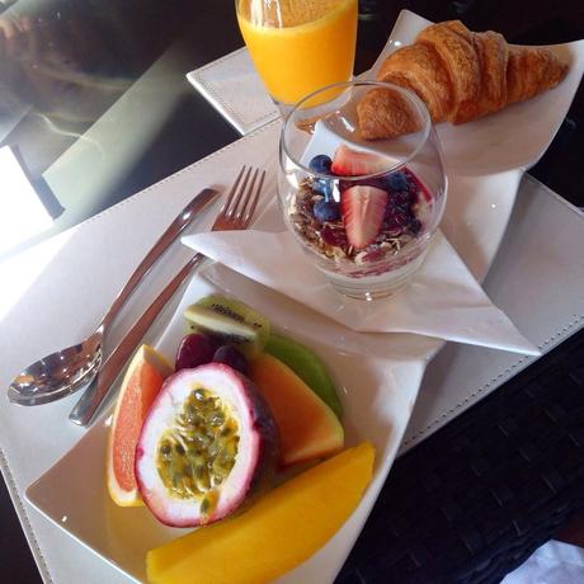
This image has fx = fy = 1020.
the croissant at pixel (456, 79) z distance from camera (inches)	25
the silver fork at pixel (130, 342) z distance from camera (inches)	23
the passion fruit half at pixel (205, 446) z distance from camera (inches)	19
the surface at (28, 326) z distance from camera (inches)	24
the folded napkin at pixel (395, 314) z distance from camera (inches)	21
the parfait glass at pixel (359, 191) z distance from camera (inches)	20
